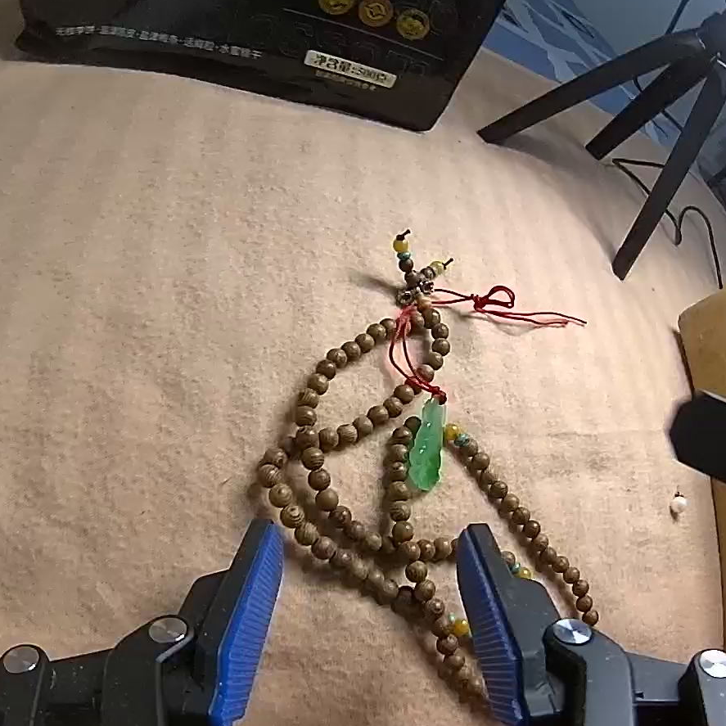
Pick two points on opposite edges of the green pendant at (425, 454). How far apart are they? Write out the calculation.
Actual span ≈ 3.1 cm
Opposite edges: (422, 490), (431, 397)
Span in the image = sqrt((431 - 422)^2 + (490 - 397)^2) = 93 px
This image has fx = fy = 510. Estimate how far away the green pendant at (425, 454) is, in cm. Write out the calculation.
Distance = focal length * actual span / span in the image = 510 * 3.1 / 93 = 17.0 cm
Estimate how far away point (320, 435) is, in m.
0.156
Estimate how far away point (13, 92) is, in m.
0.155
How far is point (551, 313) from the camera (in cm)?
22.4
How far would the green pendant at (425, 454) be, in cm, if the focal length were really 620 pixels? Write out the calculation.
Distance = focal length * actual span / span in the image = 620 * 3.1 / 93 = 20.7 cm
